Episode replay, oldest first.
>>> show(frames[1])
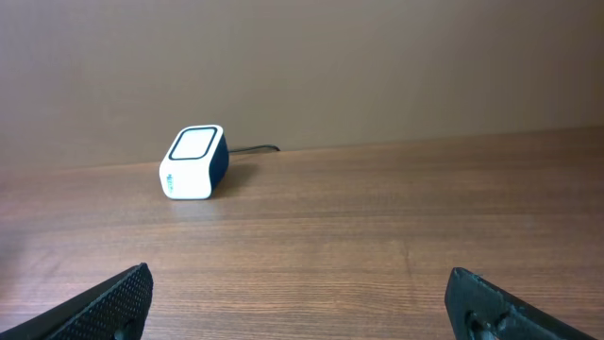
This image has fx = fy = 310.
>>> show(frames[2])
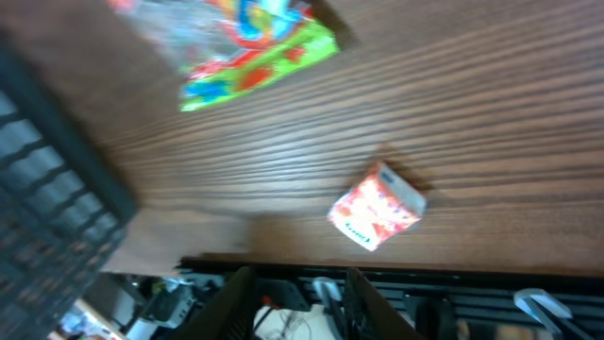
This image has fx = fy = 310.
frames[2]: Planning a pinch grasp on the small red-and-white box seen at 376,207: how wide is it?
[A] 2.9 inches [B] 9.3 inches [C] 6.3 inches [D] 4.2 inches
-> [A]
